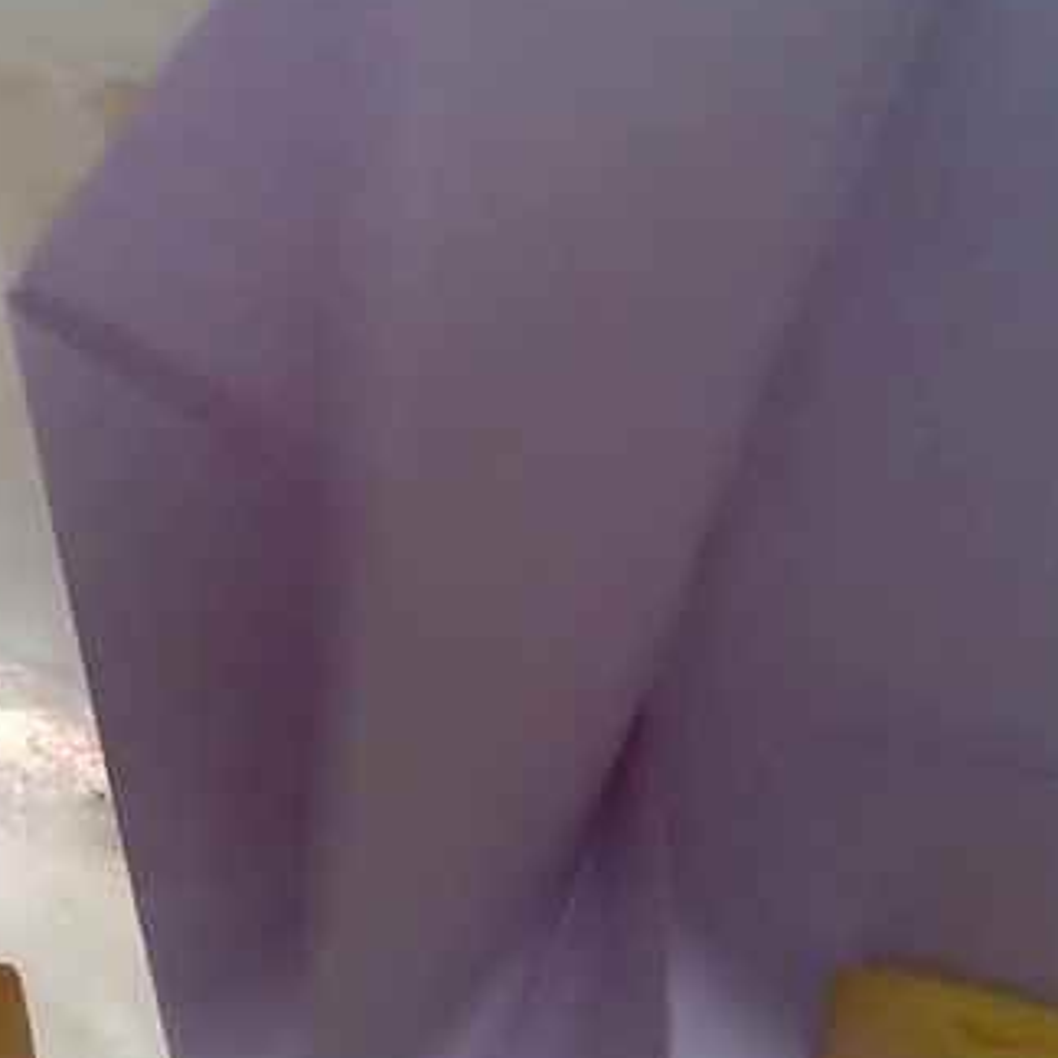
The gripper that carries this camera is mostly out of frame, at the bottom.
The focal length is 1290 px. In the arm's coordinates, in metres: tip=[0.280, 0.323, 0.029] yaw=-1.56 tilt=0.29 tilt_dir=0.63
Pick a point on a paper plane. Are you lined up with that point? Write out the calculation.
Paper plane: at (680, 563)
Where the gripper would land: (462, 906)
Gap right in the picture ≈ 0.016 m
Gap up in the picture ≈ 0.032 m
Picture right, in the arm's axes = (cos(yaw), sin(yaw)) = (cos(-1.56), sin(-1.56)) = (0.011, -1.000)
Picture up, in the arm's axes = (-sin(yaw), cos(yaw)) = (1.000, 0.011)
Move = gap right · picture right + gap up · picture up = 0.016 · (0.011, -1.000) + 0.032 · (1.000, 0.011) = (0.032, -0.016) m
Goal = tip + move = (0.280, 0.323) + (0.032, -0.016) = (0.312, 0.307) m
Length of the move = √(0.032² + (-0.016)²) = 0.036 m
Lined up (within 0.02 m)? 0.036 ≥ 0.02, so no
